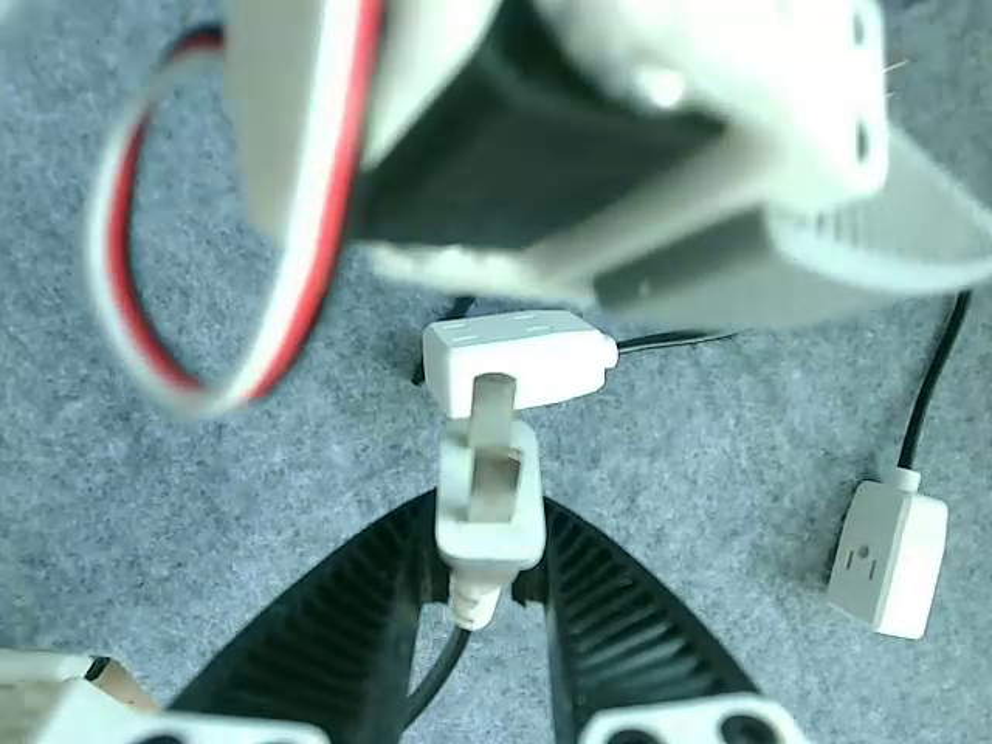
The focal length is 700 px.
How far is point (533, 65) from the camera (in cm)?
5.5
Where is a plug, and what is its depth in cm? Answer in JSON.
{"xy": [893, 535], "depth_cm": 24.1}
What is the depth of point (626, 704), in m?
0.08
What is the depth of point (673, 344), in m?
0.23
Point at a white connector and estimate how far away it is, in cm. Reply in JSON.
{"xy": [555, 357], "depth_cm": 19.8}
